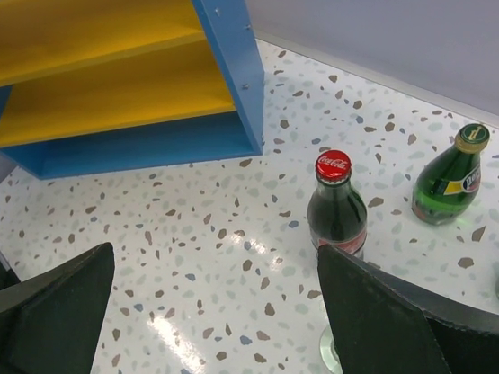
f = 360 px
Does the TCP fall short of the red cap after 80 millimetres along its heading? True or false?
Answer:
True
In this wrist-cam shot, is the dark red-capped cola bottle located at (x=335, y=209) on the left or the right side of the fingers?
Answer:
Right
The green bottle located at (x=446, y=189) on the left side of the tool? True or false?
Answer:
False
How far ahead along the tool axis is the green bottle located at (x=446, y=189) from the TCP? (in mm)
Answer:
Approximately 199 millimetres
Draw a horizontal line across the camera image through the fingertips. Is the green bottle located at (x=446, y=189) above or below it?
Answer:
Above
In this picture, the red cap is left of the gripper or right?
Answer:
Right
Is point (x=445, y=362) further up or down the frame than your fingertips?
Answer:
Down
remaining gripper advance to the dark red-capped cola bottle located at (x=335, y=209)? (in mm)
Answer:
Approximately 127 millimetres
